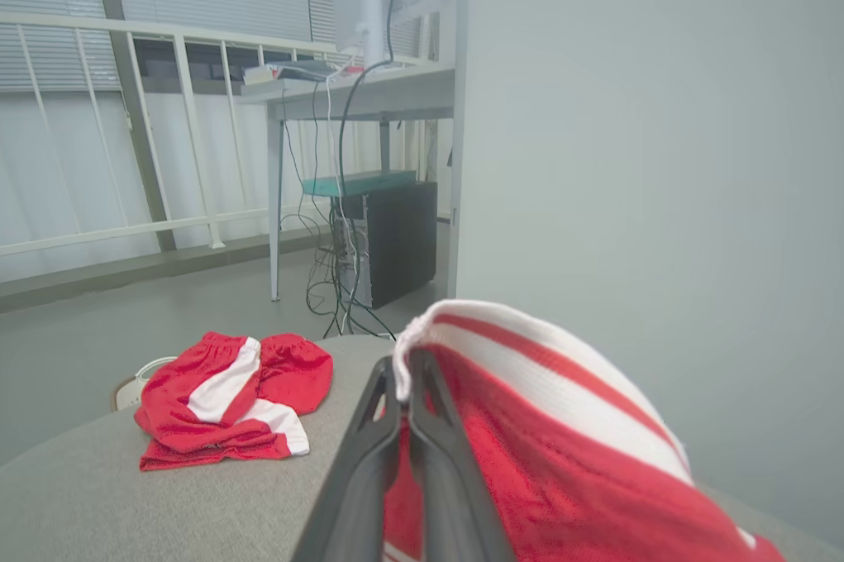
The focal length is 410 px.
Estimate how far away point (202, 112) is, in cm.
151.1
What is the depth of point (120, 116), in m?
1.385
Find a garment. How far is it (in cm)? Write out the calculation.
Position in the image: (224, 399)
Opposite edges: (141, 405), (328, 387)
Span in pixels = sqrt((328 - 141)**2 + (405 - 387)**2) = 188 px
Physical span ~ 17.8 cm
Depth = focal length * physical span / span in pixels = 410 * 17.8 / 188 = 38.8 cm
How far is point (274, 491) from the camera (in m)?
0.324
